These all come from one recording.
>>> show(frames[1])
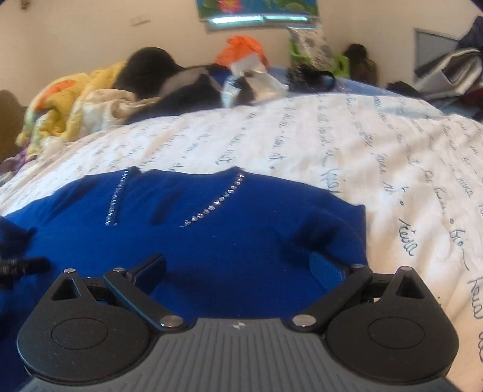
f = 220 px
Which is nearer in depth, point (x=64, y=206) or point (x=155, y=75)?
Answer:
That would be point (x=64, y=206).
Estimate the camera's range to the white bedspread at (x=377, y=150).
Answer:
Roughly 25.1 centimetres.
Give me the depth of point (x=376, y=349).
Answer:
Point (x=376, y=349) sits about 3.9 centimetres away.
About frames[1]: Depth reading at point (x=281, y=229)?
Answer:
The depth is 17.0 centimetres.
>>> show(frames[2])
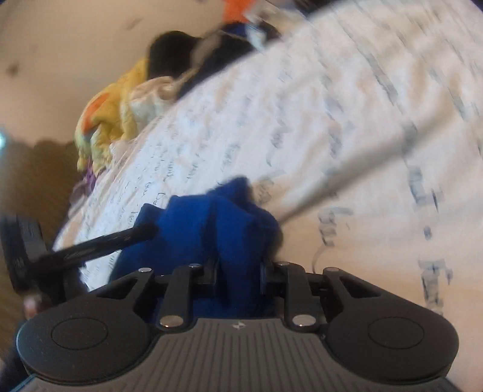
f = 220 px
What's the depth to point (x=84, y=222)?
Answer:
I'd estimate 58.7 centimetres.
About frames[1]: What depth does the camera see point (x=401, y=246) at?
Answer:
That's 13.7 centimetres.
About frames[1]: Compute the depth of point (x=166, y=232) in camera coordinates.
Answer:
It's 18.8 centimetres away.
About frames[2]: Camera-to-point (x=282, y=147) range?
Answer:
Somewhere near 22.1 centimetres.
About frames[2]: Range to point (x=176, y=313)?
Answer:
6.1 centimetres.
